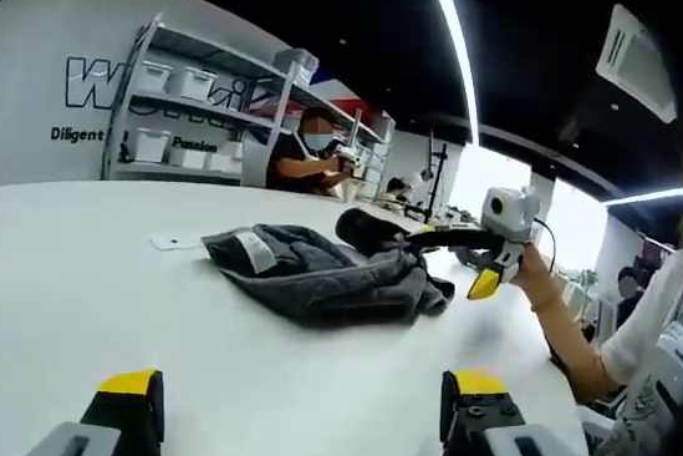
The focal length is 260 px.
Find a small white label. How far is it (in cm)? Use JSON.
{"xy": [260, 254], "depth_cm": 29.6}
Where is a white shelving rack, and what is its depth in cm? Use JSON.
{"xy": [260, 76], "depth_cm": 236.1}
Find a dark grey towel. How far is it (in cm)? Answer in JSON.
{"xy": [288, 267], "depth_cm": 31.5}
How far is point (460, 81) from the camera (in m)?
2.75
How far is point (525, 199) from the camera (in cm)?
26.0
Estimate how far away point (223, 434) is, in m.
0.11
